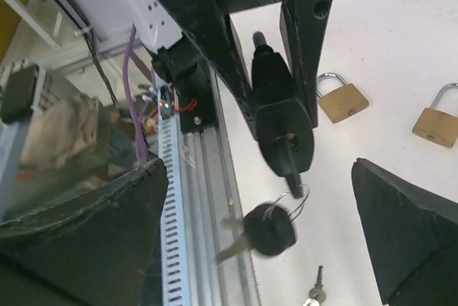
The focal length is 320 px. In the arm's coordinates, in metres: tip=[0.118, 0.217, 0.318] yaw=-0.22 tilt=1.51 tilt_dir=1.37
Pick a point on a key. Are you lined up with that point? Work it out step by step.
Key: pixel (317, 294)
Where the gripper would land, going straight down: (322, 282)
Offset right in the picture ≈ -0.007 m
Offset up in the picture ≈ -0.012 m
Picture right, in the arm's axes = (cos(yaw), sin(yaw)) = (cos(-0.22), sin(-0.22)) = (0.976, -0.218)
Picture up, in the arm's axes = (-sin(yaw), cos(yaw)) = (0.218, 0.976)
Move = offset right × picture right + offset up × picture up = -0.007 × (0.976, -0.218) + (-0.012) × (0.218, 0.976) = (-0.009, -0.010) m
Goal = tip + move = (0.118, 0.217) + (-0.009, -0.010) = (0.109, 0.207) m
Length of the move = √((-0.009)² + (-0.010)²) = 0.013 m
Lined up (within 0.02 m)? 0.013 < 0.02, so yes
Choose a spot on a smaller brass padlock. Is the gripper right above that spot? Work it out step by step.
Smaller brass padlock: pixel (345, 101)
Where the gripper would land, going straight down: (322, 282)
Offset right in the picture ≈ 0.066 m
Offset up in the picture ≈ 0.266 m
Picture right, in the arm's axes = (cos(yaw), sin(yaw)) = (cos(-0.22), sin(-0.22)) = (0.976, -0.218)
Picture up, in the arm's axes = (-sin(yaw), cos(yaw)) = (0.218, 0.976)
Move = offset right × picture right + offset up × picture up = 0.066 × (0.976, -0.218) + 0.266 × (0.218, 0.976) = (0.122, 0.245) m
Goal = tip + move = (0.118, 0.217) + (0.122, 0.245) = (0.240, 0.462) m
Length of the move = √(0.122² + 0.245²) = 0.274 m
Lined up (within 0.02 m)? 0.274 ≥ 0.02, so no
